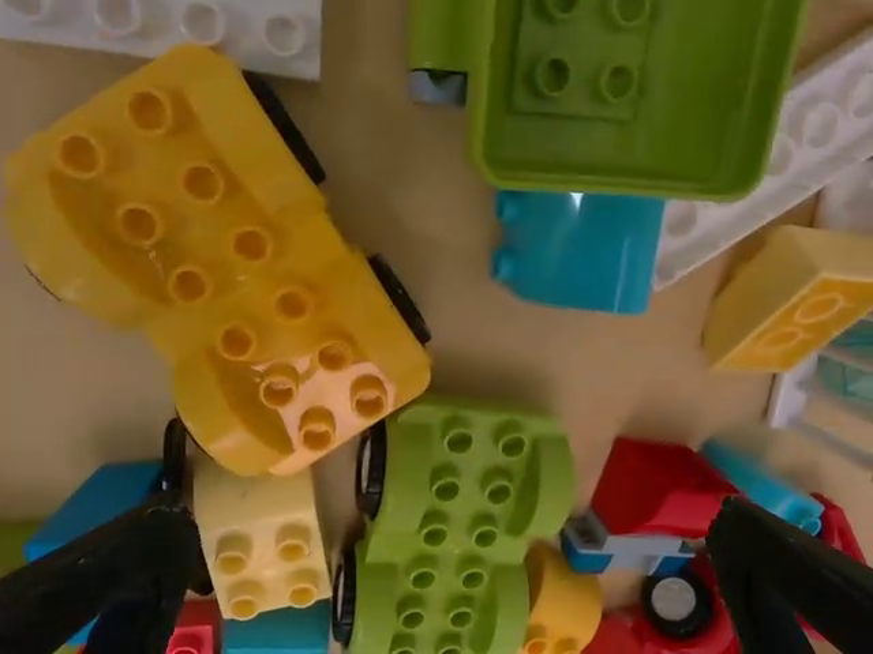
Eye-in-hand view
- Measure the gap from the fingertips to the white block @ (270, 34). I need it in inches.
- 4.4in
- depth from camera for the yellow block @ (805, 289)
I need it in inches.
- 5.8in
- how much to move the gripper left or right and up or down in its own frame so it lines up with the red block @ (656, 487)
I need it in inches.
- 2.6in to the right, 1.8in down
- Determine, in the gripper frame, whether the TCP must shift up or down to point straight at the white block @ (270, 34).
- up
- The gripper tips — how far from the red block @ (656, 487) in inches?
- 3.9in
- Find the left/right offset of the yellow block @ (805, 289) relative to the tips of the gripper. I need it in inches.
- 3.9in to the right
